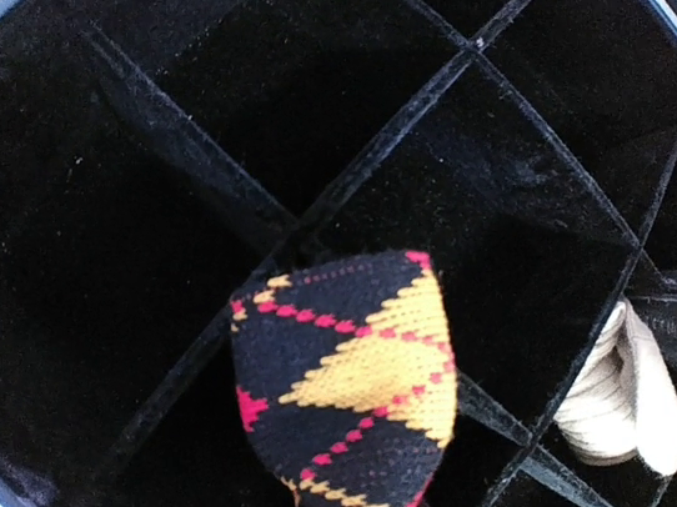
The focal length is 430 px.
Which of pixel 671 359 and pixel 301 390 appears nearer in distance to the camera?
pixel 301 390

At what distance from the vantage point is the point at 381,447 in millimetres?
65

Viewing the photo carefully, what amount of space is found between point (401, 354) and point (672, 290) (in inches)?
4.62

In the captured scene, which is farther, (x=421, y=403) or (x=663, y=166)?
(x=663, y=166)

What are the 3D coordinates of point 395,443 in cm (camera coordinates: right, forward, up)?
(0.9, 6.5, -3.1)

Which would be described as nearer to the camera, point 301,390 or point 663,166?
point 301,390

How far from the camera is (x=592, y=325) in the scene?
11.1 cm

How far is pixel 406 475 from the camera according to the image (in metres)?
0.064

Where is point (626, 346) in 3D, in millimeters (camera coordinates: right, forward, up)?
(94, 116, -30)

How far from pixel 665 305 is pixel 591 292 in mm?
33

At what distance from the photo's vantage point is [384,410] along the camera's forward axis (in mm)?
66

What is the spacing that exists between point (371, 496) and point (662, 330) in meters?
0.125

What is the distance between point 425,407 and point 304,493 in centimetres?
2.5

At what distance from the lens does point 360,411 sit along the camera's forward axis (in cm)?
6.7

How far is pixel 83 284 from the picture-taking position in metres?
0.134

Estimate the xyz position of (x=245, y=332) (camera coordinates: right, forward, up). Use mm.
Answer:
(-16, 71, -13)

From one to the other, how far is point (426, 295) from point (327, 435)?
0.029 m

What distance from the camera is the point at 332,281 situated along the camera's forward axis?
0.072 metres

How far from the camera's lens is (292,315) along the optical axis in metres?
0.071

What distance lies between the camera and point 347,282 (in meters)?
0.072
